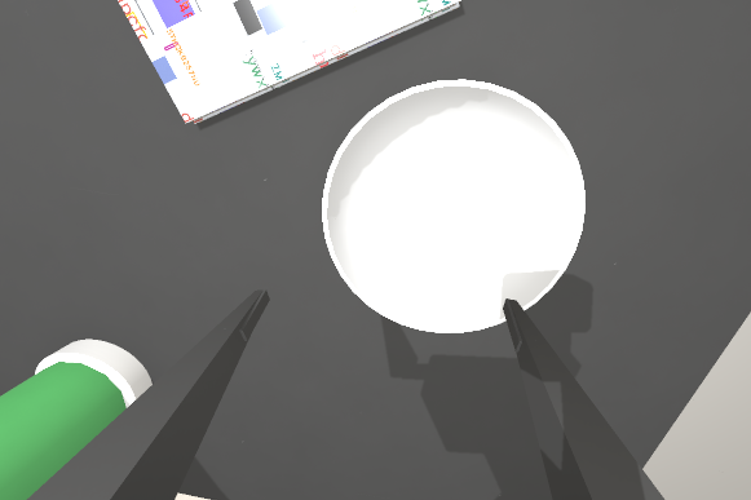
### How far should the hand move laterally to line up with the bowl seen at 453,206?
right 3.9 centimetres

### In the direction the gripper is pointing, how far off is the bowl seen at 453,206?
10.0 centimetres

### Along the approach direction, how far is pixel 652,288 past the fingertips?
8.3 centimetres

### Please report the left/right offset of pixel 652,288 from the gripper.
right 19.8 centimetres

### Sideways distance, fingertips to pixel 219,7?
left 10.8 centimetres

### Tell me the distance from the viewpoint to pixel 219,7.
17.5 centimetres

